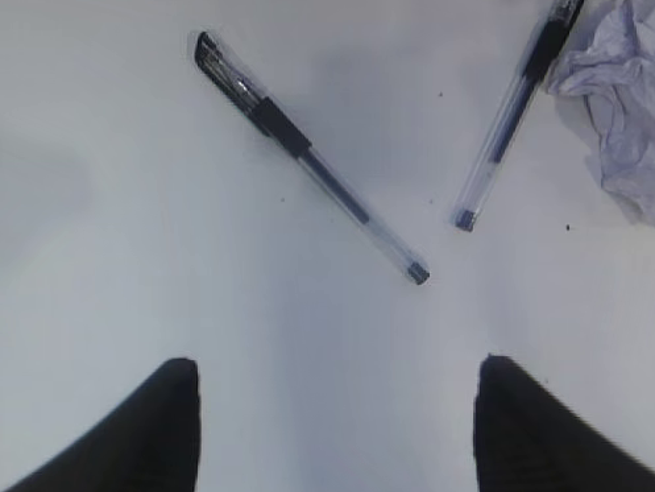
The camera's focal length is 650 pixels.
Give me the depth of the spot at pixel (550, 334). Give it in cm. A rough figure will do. About 33 cm.
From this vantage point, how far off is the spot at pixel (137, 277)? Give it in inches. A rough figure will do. The spot at pixel (137, 277) sits about 11 in away.
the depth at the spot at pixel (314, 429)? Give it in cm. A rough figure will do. About 30 cm.
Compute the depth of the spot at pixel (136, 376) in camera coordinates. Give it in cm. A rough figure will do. Roughly 29 cm from the viewpoint.
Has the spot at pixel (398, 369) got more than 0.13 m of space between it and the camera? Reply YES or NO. YES
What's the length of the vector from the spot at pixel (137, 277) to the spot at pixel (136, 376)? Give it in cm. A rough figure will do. 4 cm
